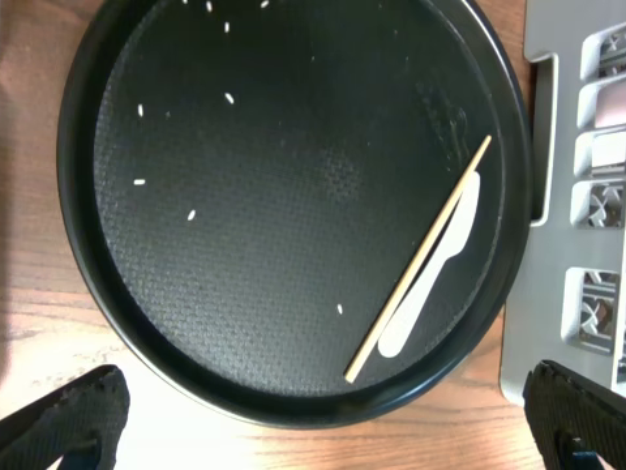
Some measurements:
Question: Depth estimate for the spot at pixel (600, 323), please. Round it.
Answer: 32cm

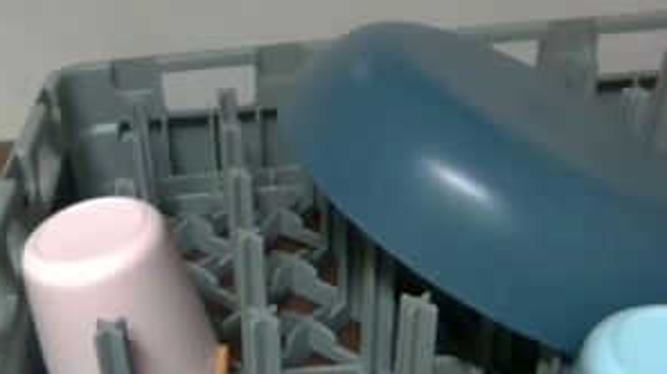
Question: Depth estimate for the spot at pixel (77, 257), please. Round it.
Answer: 25cm

